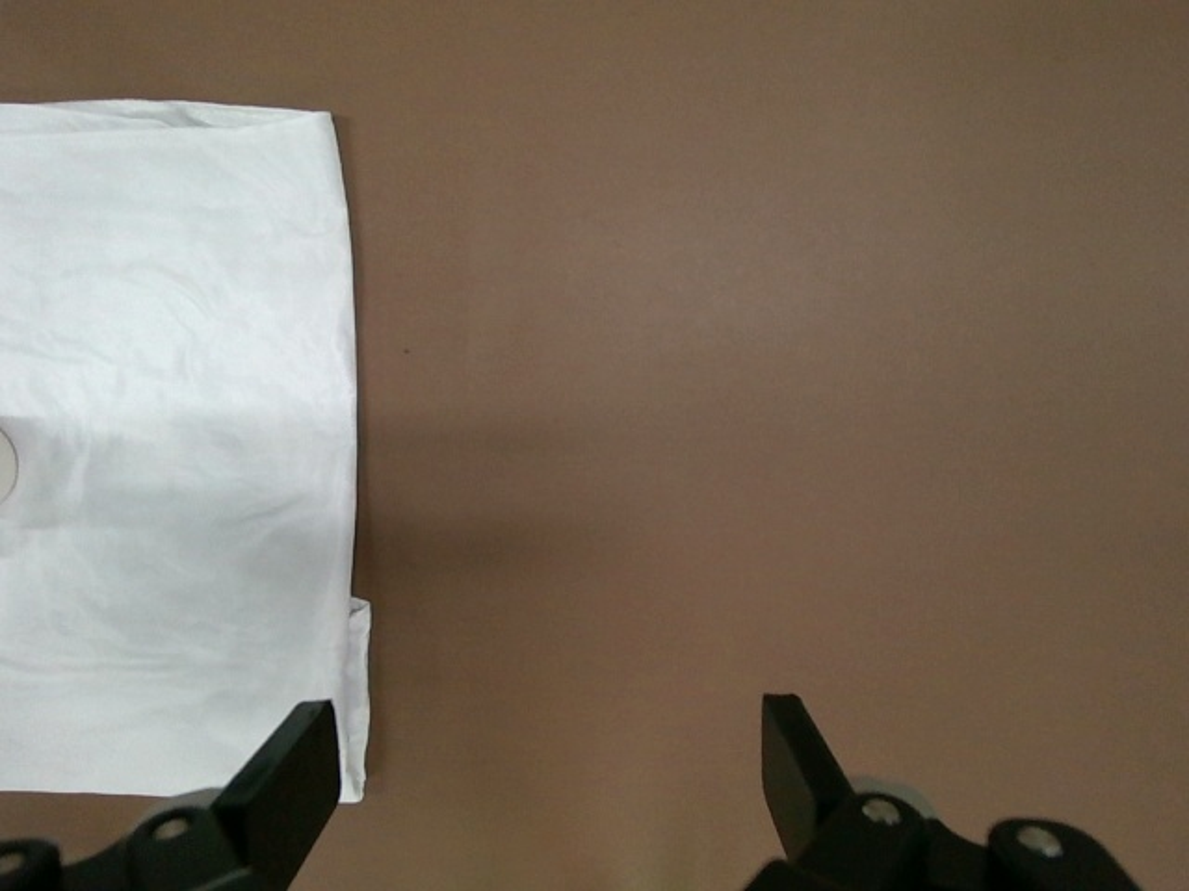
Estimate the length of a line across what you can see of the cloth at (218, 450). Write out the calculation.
Physical span: about 28.8 cm
Edges: (15, 450), (355, 450)
Span in pixels = 355 - 15 = 340 px
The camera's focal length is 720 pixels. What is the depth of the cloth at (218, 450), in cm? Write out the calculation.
Distance = focal length * physical span / span in pixels = 720 * 28.8 / 340 = 61.0 cm
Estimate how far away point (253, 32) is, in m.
0.570
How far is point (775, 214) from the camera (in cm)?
58.6
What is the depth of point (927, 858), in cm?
9.7
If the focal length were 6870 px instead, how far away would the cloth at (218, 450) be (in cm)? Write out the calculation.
Distance = focal length * physical span / span in pixels = 6870 * 28.8 / 340 = 581.9 cm
